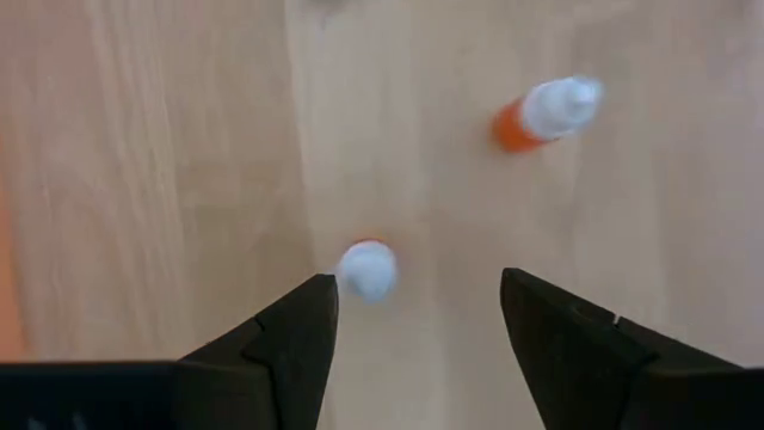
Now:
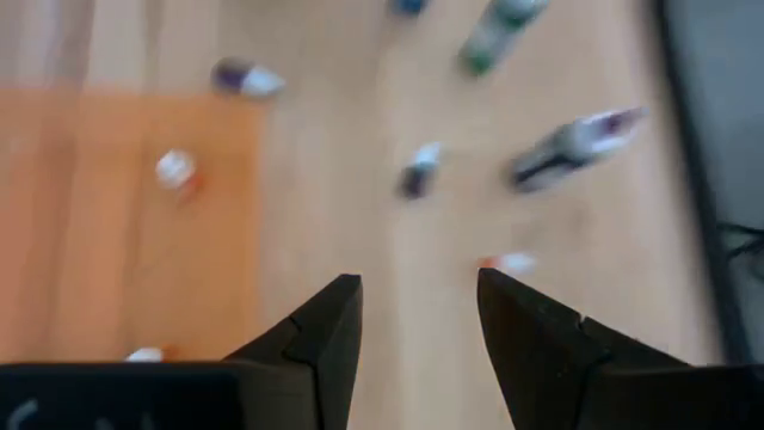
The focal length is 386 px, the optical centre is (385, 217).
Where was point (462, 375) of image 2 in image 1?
[438, 352]
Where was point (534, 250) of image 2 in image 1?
[600, 84]
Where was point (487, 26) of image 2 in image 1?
out of view
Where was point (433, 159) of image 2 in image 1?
out of view
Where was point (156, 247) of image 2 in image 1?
out of view
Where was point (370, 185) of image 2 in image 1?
out of view
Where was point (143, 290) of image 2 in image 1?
out of view
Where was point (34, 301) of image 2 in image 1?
out of view
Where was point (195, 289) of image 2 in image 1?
out of view
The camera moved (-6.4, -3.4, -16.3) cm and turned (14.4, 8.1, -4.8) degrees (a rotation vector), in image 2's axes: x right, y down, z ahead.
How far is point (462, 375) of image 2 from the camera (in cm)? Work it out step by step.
Match in image 1: (438, 352)
Lens distortion: small
Corrected for the turn = (438, 352) rotated by (-14.4, -8.1, 4.8) degrees = (369, 475)
Shift in y = 475 − 375 = 100 px
Pixels from centre = 475 − 217 = 258 px
Depth = (focal length × move down − pixels from centre × move ahead) / shift = (386 × (-3.4) − 258 × (-16.3)) / 100 = (-1312.4 − (-4205.4)) / 100 = 2893 / 100 = 28.9 cm
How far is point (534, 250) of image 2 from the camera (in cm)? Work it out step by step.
Match in image 1: (600, 84)
Lens distortion: small
Corrected for the turn = (600, 84) rotated by (-14.4, -8.1, 4.8) degrees = (531, 205)
Shift in y = 205 − 250 = -45 px
Pixels from centre = 205 − 217 = -12 px
Depth = (focal length × move down − pixels from centre × move ahead) / shift = (386 × (-3.4) − (-12) × (-16.3)) / (-45) = (-1312.4 − 195.6) / (-45) = -1508 / (-45) = 33.5 cm
